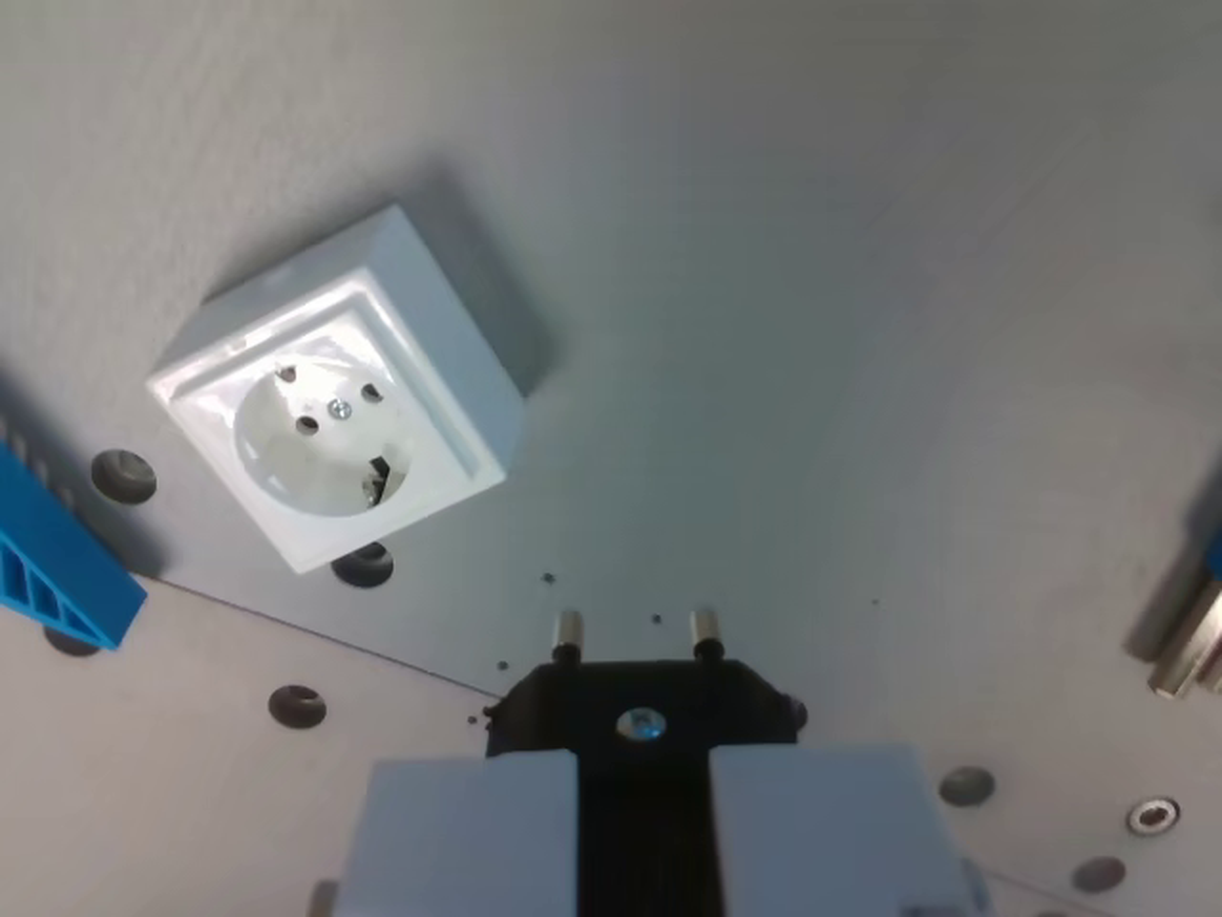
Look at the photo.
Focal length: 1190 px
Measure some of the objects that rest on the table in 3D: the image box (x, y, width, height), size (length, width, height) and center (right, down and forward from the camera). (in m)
- white power socket: [147, 206, 376, 367]; [0.060, 0.060, 0.049]; [-0.063, -0.019, 0.290] m

